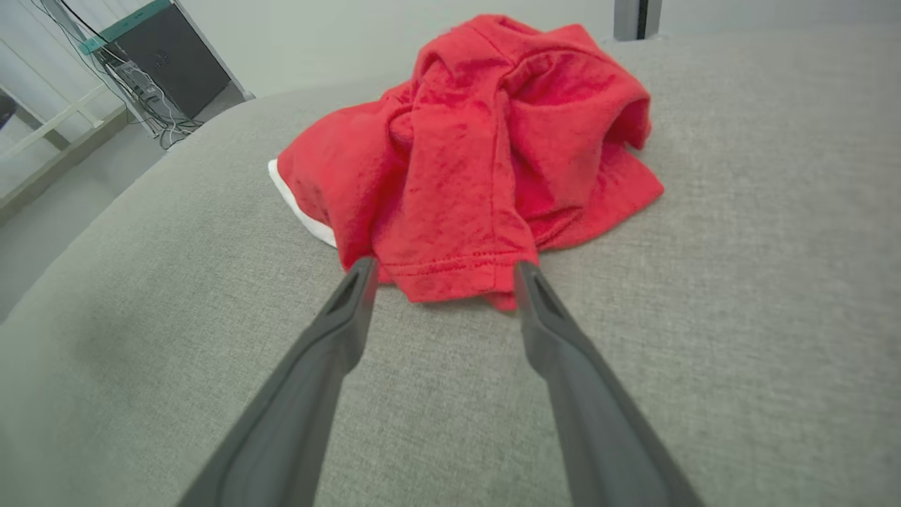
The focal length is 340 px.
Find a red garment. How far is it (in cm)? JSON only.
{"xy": [467, 173], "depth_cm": 14.3}
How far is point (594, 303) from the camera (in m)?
0.144
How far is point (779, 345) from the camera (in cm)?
11.5
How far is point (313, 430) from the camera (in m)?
0.062
